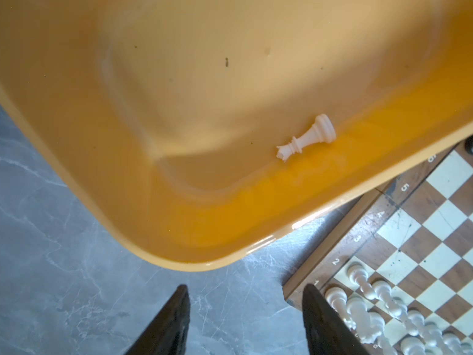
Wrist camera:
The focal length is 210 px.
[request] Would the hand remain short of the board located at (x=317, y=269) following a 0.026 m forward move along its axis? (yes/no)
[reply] Yes
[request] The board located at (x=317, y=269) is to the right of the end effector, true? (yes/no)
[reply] Yes
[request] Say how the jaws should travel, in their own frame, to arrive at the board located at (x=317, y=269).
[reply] Right by 0.062 m / down by 0.055 m / forward by 0.063 m
